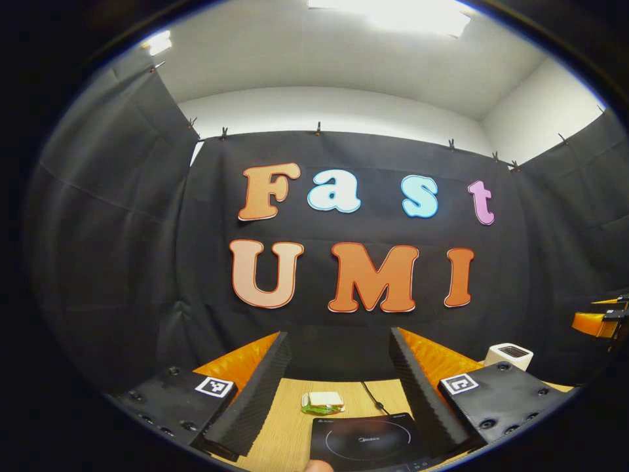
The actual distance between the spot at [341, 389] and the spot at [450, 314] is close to 58.5 cm.
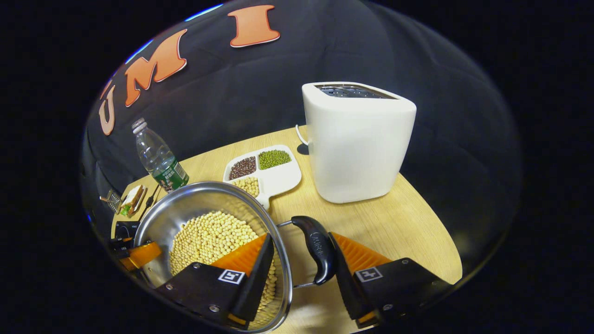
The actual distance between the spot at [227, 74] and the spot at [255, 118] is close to 19.7 cm.
